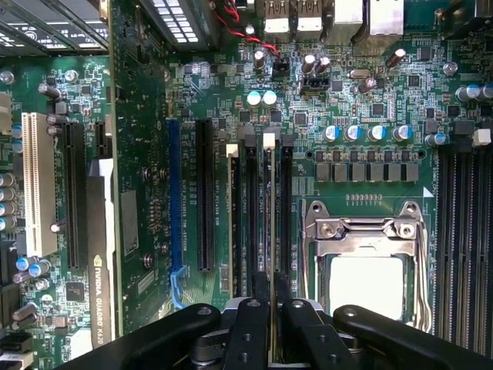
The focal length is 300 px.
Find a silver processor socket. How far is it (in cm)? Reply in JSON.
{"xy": [366, 259], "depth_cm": 17.9}
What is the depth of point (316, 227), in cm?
18.1
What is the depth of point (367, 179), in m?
0.179
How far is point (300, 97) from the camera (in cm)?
18.2
